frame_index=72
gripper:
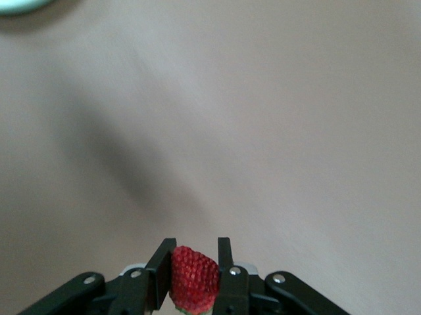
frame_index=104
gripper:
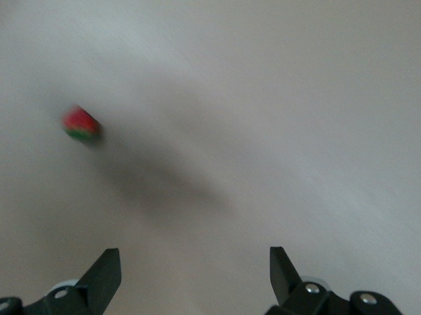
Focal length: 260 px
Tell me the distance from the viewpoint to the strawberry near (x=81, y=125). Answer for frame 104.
11.2 inches
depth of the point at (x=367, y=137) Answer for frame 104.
10.6 inches
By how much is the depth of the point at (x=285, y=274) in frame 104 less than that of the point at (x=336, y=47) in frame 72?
7.3 inches
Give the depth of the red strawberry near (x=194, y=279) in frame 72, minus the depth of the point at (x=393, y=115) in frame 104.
-5.6 inches
